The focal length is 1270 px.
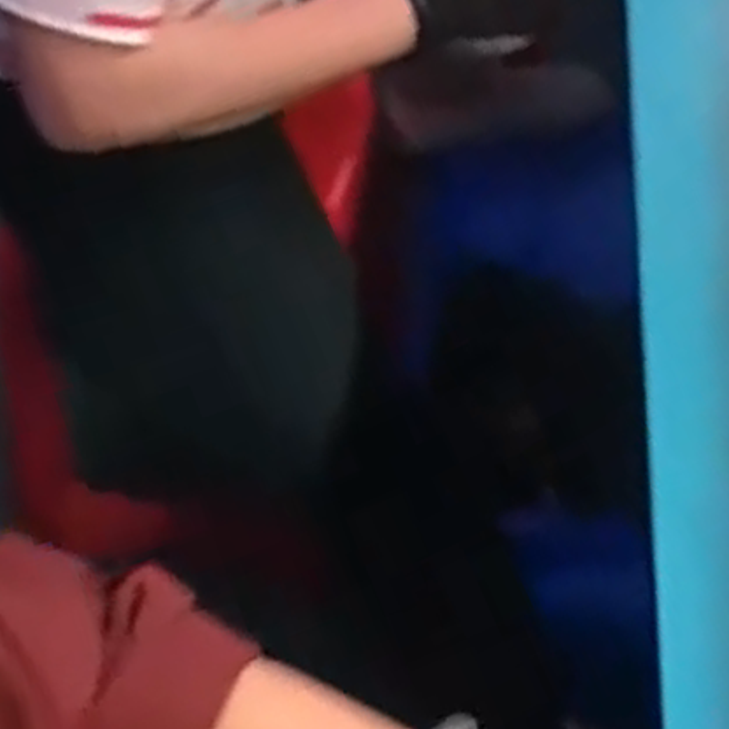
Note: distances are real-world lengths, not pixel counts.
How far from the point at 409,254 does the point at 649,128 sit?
0.616 metres

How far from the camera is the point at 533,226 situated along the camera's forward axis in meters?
1.257

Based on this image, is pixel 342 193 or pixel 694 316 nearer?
pixel 694 316

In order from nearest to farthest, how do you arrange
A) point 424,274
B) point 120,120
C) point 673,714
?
point 673,714
point 120,120
point 424,274

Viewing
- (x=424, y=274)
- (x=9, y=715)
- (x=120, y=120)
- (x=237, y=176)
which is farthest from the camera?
(x=424, y=274)

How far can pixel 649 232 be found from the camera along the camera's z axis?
23.98 inches

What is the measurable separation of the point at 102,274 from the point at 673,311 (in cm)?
56.3

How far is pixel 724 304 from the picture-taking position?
636 mm

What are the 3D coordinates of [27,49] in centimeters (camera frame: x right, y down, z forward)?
(-17.2, -16.1, 66.0)

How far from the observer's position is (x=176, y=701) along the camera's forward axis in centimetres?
41.9

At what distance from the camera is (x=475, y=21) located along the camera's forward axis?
0.815 m

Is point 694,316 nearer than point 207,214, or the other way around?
point 694,316

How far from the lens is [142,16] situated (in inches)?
26.96

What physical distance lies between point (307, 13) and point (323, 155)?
0.210 meters

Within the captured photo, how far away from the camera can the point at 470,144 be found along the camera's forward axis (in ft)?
3.903

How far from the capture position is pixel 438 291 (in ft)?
4.222

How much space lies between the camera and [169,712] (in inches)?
16.48

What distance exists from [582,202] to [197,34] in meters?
0.624

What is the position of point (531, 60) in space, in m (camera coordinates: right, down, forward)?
(0.154, -0.281, 1.149)

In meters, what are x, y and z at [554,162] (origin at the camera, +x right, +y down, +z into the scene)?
(0.183, -0.196, 1.207)

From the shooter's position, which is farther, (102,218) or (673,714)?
(102,218)

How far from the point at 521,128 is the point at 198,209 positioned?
36.9 cm

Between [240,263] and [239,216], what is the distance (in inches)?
2.39
